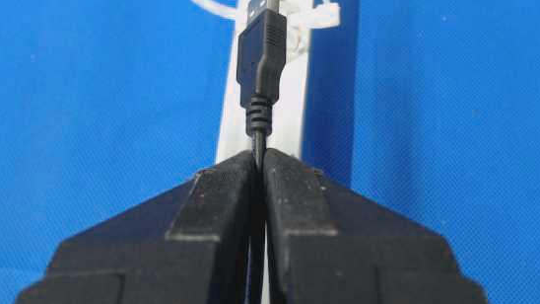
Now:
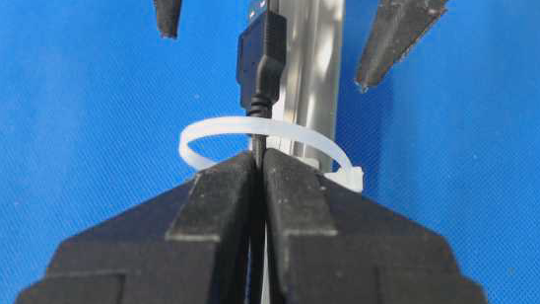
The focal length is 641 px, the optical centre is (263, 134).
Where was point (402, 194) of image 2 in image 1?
[379, 49]
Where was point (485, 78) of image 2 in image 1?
out of view
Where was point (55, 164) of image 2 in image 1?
[70, 24]
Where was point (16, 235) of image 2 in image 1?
[37, 82]
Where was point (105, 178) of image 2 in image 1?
[115, 36]
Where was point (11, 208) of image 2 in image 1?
[32, 60]
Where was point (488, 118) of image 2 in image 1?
out of view
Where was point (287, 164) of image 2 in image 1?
on the gripper
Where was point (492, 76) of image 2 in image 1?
out of view
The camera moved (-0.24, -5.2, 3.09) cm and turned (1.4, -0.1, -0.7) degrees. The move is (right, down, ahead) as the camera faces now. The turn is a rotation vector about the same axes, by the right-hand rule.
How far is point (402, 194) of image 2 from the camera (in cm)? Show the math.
Match in image 1: (379, 49)
Lens distortion: small
With the camera's turn undone = (379, 49) rotated by (-1.4, 0.1, 0.7) degrees = (381, 66)
Shift in y = 66 − 194 = -128 px
Pixels from centre = 66 − 134 = -68 px
Depth = (focal length × move down − pixels from centre × move ahead) / shift = (641 × (-5.2) − (-68) × 3.09) / (-128) = (-3333.2 − (-210.12)) / (-128) = -3123.08 / (-128) = 24.4 cm
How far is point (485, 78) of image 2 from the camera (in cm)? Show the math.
Match in image 1: out of view, so can't triangulate
Estimated depth ≈ 27.0 cm
